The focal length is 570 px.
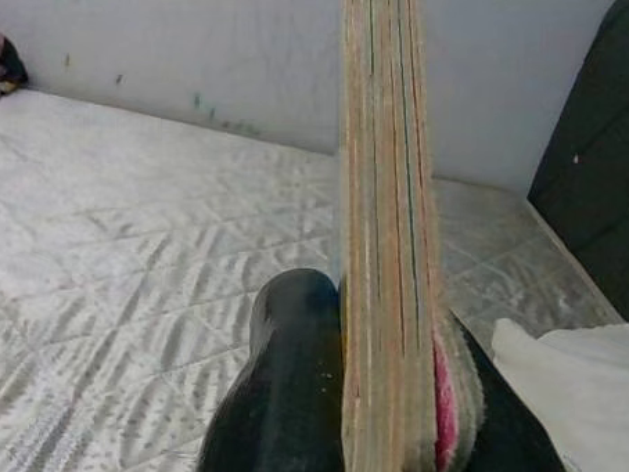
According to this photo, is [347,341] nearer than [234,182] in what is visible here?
Yes

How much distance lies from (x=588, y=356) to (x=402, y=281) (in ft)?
2.145

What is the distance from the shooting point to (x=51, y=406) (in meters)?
0.556

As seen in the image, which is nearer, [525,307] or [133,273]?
[133,273]

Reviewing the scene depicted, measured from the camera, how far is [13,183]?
3.111 feet

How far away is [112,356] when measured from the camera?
63.7cm

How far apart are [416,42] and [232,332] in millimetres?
655

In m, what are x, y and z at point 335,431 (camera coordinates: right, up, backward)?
(0.002, -0.021, -0.060)

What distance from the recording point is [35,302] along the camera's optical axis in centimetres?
69.1

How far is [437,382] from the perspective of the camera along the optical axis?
64 mm

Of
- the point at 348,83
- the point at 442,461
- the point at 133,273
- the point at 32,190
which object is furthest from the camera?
the point at 32,190

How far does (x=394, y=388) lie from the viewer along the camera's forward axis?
6.2cm

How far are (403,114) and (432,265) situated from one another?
0.086 ft

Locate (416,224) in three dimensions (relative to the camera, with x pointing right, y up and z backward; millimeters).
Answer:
(14, 1, -76)

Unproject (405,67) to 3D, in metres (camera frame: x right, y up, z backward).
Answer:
(0.015, 0.027, -0.092)

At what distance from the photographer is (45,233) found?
0.835m

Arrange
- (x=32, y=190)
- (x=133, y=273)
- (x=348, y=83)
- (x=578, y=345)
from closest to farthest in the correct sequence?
1. (x=348, y=83)
2. (x=578, y=345)
3. (x=133, y=273)
4. (x=32, y=190)

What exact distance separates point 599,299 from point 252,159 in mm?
759

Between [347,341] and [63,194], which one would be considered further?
[63,194]

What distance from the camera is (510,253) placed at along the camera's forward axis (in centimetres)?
112.1

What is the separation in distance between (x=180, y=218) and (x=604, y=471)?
71.7 centimetres

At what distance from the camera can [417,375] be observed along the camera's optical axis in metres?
0.063

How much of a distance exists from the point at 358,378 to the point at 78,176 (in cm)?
105.2
